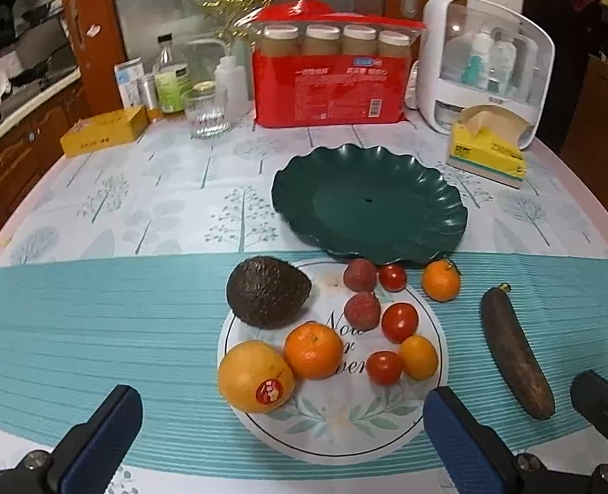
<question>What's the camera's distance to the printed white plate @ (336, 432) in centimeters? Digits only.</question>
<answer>22.5</answer>
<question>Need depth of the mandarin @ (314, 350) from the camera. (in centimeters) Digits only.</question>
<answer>24.1</answer>
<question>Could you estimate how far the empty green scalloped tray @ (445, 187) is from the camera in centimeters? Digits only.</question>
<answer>42.7</answer>
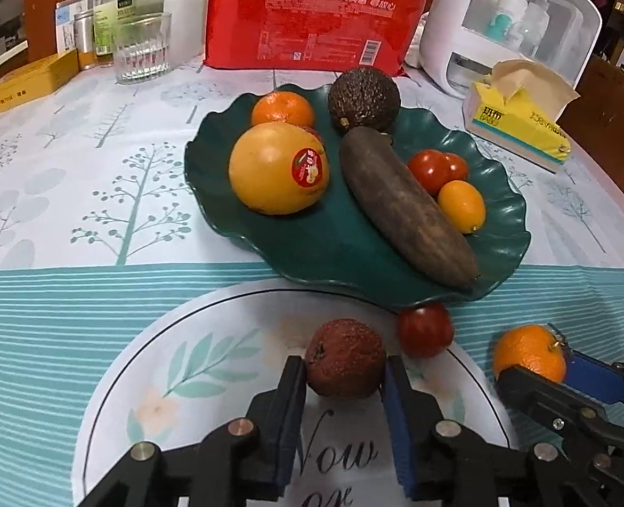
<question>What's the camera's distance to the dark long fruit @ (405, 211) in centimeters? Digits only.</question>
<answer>16.2</answer>
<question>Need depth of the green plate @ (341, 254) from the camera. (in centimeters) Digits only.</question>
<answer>17.4</answer>
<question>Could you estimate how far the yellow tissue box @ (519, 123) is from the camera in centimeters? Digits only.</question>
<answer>30.8</answer>
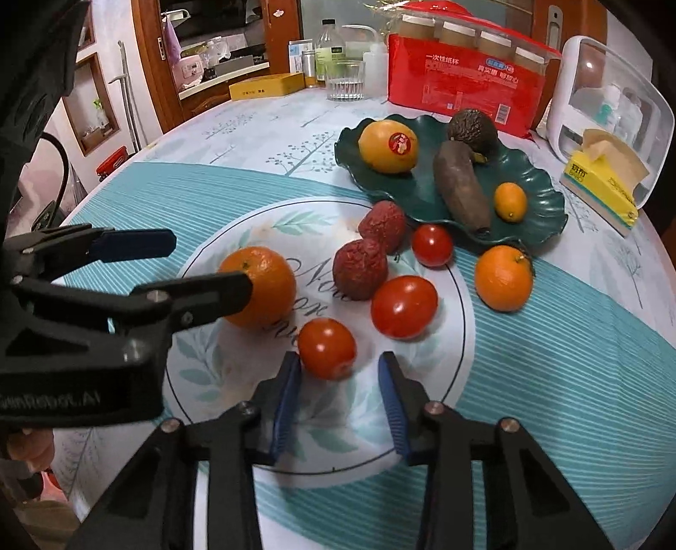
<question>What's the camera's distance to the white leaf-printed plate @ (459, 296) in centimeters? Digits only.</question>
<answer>15.0</answer>
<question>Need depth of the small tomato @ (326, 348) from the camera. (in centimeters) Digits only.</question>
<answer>10.9</answer>
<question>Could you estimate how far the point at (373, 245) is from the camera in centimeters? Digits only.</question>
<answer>14.1</answer>
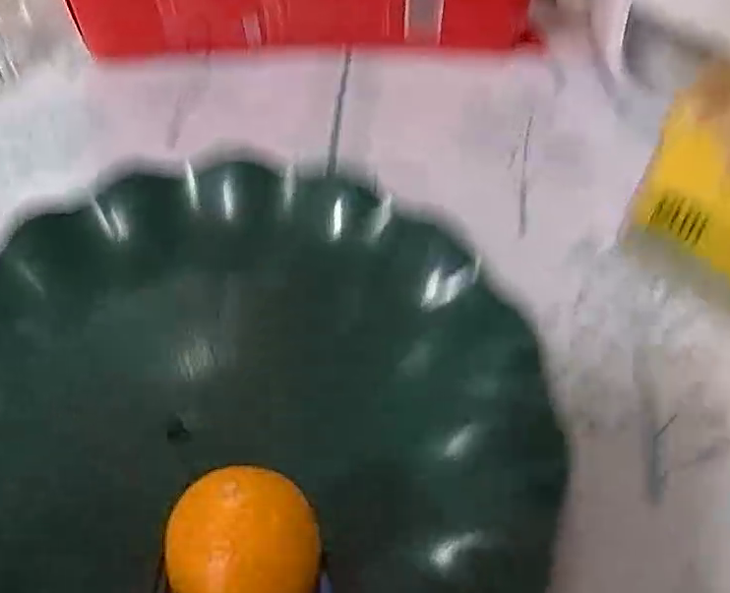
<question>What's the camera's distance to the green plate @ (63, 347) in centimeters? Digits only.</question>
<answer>20.6</answer>
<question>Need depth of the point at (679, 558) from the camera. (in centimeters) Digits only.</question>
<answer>17.6</answer>
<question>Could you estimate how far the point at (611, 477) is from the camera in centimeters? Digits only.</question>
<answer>19.4</answer>
